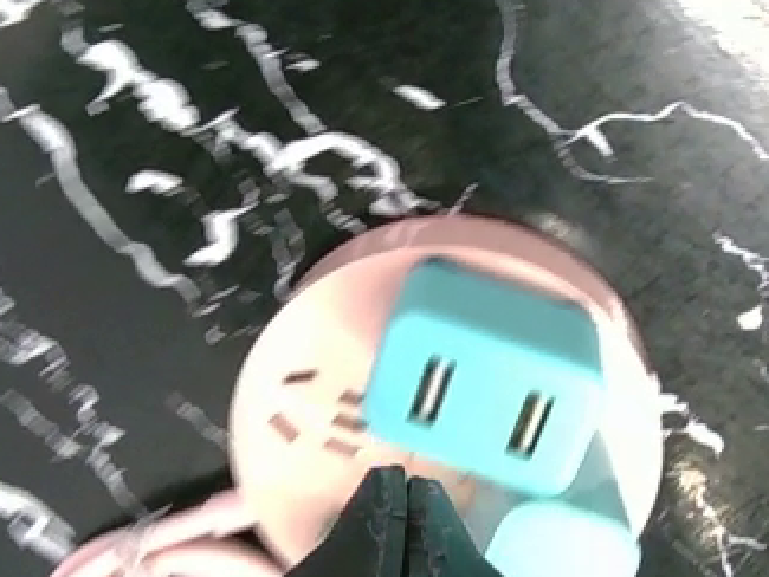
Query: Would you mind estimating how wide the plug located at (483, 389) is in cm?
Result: 4 centimeters
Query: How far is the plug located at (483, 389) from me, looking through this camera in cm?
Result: 16 centimeters
